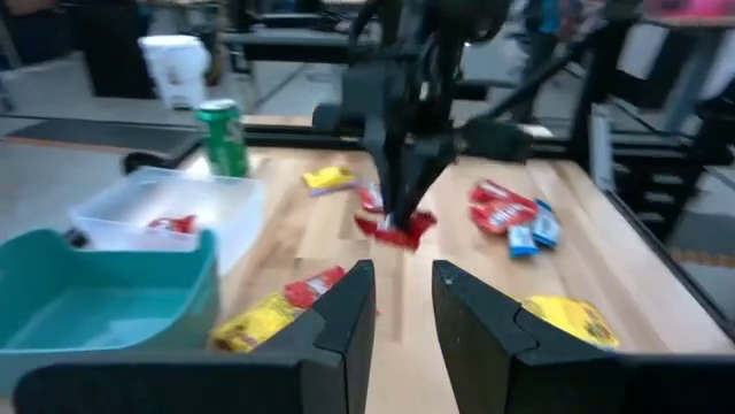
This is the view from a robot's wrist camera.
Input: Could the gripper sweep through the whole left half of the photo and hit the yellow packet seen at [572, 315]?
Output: No
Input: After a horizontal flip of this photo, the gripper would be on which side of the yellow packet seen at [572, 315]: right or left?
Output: Right
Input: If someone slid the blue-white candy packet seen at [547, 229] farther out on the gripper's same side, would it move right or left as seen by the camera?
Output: Right
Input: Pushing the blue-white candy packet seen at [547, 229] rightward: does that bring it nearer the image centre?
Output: No
